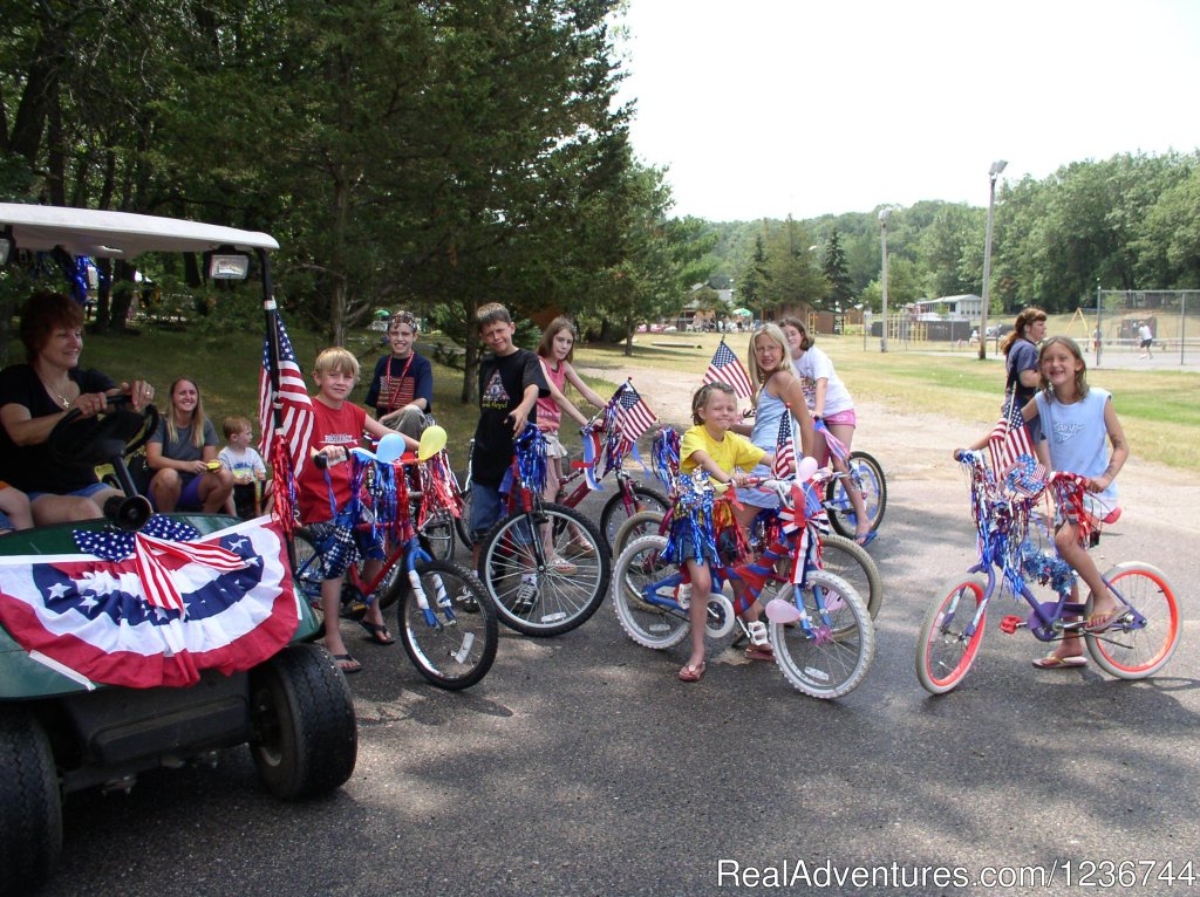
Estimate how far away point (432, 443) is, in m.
4.758
